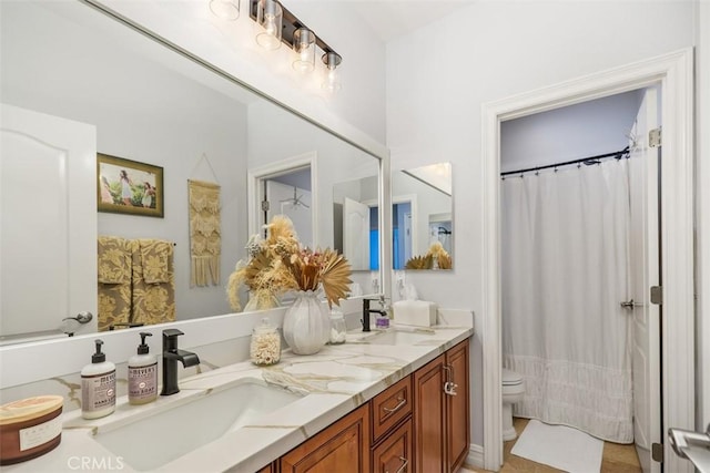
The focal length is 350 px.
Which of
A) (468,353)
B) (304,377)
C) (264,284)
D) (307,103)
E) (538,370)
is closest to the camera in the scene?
(304,377)

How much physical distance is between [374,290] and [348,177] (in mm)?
735

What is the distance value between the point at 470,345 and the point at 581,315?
1.07 m

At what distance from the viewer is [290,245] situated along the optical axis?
1.45 meters

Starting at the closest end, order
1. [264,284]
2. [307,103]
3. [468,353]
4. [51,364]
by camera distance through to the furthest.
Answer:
[51,364]
[264,284]
[307,103]
[468,353]

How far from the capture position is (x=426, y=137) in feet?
7.37

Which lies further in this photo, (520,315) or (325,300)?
(520,315)

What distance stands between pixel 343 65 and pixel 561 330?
241cm

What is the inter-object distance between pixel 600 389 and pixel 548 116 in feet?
6.90

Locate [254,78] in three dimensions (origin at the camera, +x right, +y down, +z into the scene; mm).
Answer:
(-415, -657, 1431)

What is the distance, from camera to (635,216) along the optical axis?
2.05 metres

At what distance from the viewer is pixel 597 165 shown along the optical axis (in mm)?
2521

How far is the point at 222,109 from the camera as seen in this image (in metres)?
1.34

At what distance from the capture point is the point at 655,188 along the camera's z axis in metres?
1.66

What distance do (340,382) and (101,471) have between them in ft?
2.06

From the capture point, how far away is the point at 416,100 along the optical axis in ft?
7.52

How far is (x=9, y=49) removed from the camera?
83 cm

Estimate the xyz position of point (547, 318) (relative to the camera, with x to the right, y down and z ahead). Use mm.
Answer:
(1472, 628, 2645)

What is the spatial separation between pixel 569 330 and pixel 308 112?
2.40m

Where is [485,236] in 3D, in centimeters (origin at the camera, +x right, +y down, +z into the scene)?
(75, 0, 200)

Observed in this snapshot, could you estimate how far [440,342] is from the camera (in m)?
1.65

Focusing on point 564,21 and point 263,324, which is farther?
point 564,21

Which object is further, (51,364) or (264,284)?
(264,284)
